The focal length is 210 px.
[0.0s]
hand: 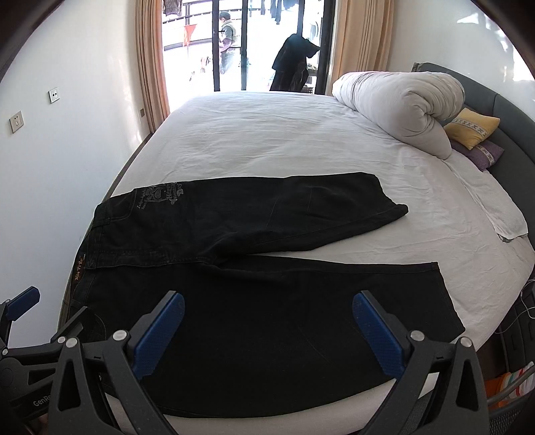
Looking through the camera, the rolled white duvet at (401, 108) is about 29.4 in away.
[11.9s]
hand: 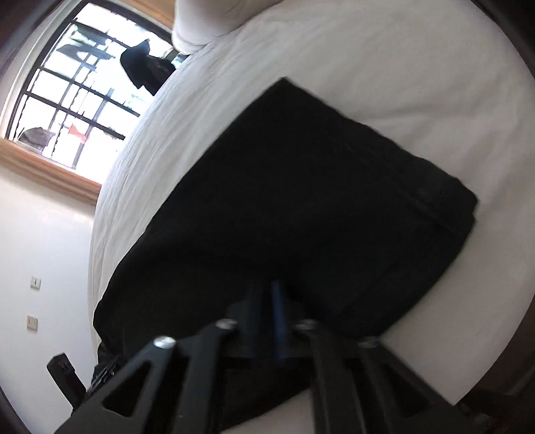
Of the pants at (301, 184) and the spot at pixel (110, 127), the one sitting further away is the spot at pixel (110, 127).
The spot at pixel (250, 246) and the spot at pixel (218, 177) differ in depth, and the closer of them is the spot at pixel (250, 246).
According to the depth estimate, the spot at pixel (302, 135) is 5.5 in from the camera.
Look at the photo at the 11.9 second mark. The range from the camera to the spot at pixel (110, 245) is 15.7 in.
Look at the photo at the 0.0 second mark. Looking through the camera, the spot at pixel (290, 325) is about 14.1 in away.
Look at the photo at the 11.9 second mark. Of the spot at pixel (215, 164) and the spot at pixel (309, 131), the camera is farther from the spot at pixel (215, 164).
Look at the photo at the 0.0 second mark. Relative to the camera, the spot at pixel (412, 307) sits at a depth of 13.9 in.
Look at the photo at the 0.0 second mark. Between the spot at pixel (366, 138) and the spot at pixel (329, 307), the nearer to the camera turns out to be the spot at pixel (329, 307).
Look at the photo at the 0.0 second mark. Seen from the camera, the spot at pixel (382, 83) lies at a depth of 31.1 in.
